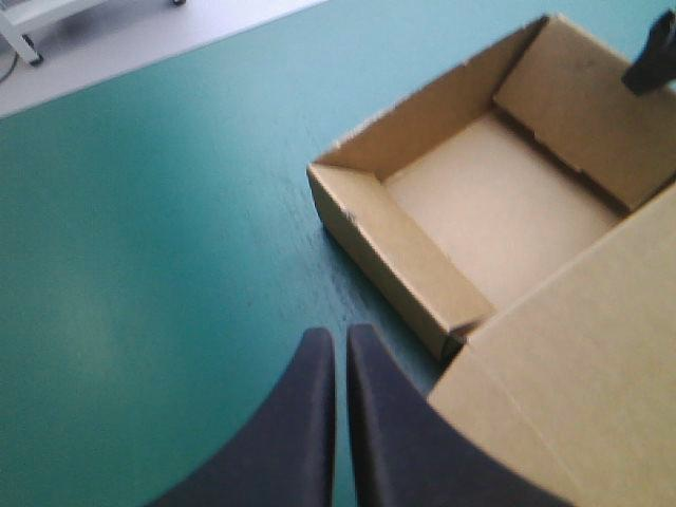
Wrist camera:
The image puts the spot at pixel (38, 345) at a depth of 493 mm.
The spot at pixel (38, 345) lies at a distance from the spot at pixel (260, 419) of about 497 mm.
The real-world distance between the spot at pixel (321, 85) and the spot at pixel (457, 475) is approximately 578 mm.
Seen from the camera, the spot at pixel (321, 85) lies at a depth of 606 mm.
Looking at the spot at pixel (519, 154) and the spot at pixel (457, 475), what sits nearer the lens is the spot at pixel (457, 475).
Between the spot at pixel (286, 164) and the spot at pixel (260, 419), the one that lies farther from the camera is the spot at pixel (286, 164).
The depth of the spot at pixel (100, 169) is 581 mm.
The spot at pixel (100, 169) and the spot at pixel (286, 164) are 207 mm apart.
